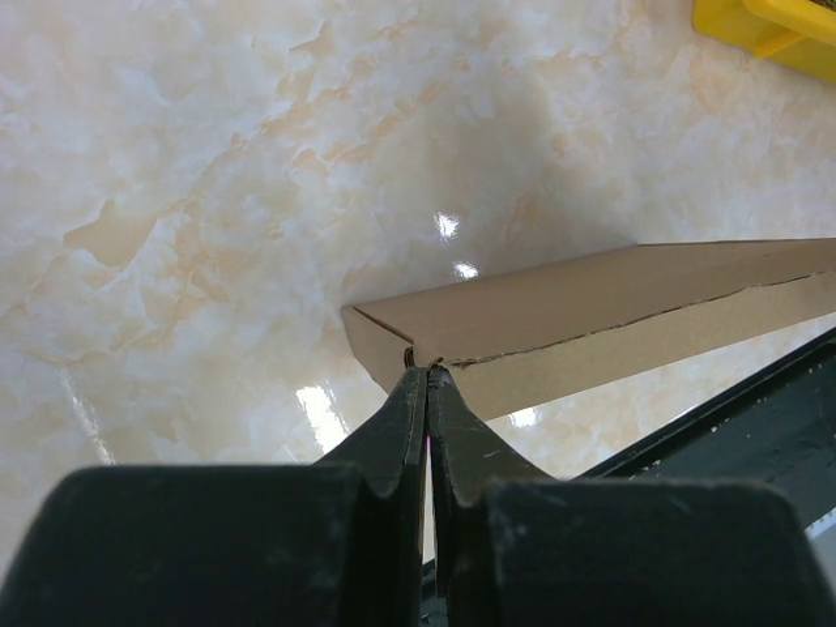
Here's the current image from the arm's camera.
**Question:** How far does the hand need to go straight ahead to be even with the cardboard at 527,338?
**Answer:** 0.017 meters.

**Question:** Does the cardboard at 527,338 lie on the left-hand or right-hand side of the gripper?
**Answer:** Right.

